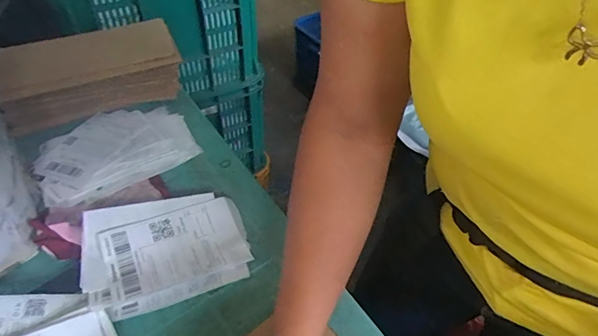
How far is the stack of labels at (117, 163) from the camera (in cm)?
58.2
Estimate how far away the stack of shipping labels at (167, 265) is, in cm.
46.6
